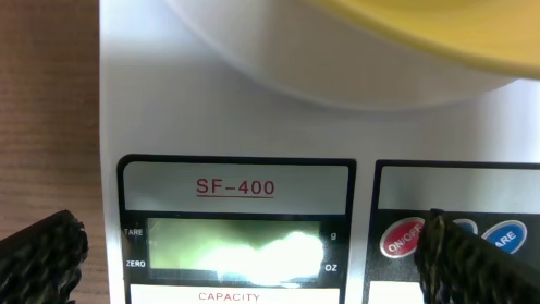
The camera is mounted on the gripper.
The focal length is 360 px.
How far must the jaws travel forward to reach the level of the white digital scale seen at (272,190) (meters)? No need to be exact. About 0.01 m
